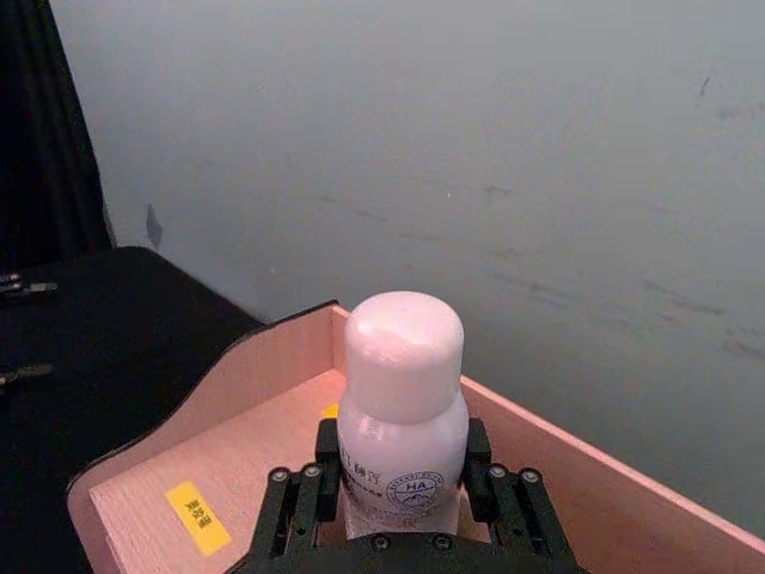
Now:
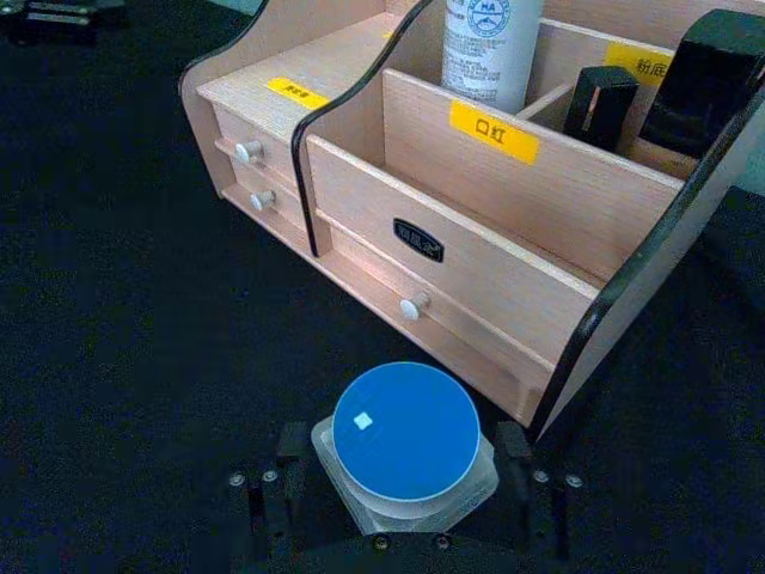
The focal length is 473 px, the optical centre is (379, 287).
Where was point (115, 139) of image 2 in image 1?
[25, 469]
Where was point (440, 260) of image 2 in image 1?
out of view
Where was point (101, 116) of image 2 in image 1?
[26, 429]
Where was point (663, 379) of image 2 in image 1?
out of view
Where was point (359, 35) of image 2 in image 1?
[296, 405]
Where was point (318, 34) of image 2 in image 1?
[252, 403]
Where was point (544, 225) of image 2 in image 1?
out of view
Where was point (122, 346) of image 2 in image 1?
out of view
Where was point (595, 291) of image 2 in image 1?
out of view
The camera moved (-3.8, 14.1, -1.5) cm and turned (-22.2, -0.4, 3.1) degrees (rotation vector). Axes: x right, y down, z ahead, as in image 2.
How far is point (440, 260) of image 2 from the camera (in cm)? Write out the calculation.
Same point in image 1: out of view, so can't triangulate
Depth: about 21.3 cm
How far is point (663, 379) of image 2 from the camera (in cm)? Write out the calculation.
Same point in image 1: out of view, so can't triangulate
Depth: about 23.6 cm
